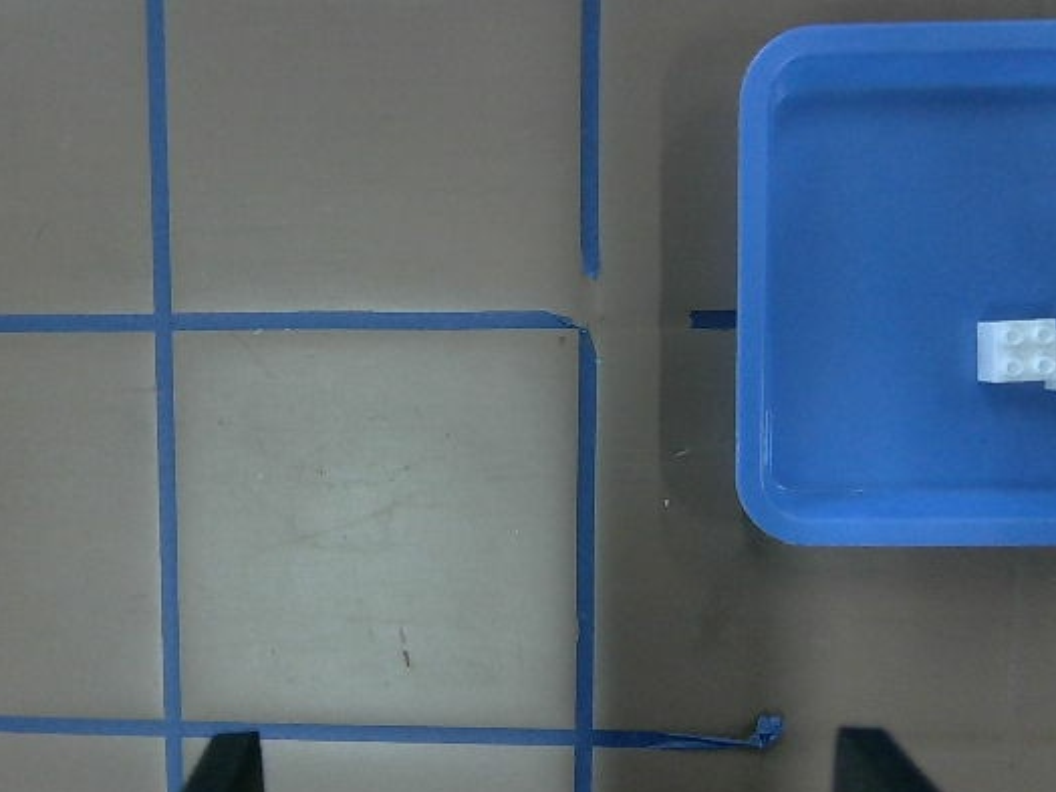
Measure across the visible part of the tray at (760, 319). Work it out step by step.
Physical span ≈ 26.6 cm
Opposite edges: (928, 23), (928, 545)
Apparent span = 545 − 23 = 522 px
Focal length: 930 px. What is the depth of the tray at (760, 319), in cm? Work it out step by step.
Distance from the camera = focal length × physical span ÷ apparent span = 930 × 26.6 ÷ 522 = 47.4 cm
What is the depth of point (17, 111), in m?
0.532
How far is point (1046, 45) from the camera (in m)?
0.465
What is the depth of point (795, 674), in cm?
53.1
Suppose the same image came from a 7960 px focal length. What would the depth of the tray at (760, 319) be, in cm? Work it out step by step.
Distance from the camera = focal length × physical span ÷ apparent span = 7960 × 26.6 ÷ 522 = 405.6 cm
